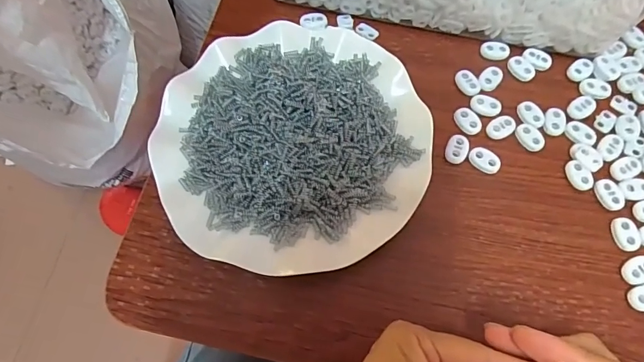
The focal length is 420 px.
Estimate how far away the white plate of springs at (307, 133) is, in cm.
29.5
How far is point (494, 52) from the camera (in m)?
0.34
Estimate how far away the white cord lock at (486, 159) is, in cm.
30.2
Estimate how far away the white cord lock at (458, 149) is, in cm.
30.4
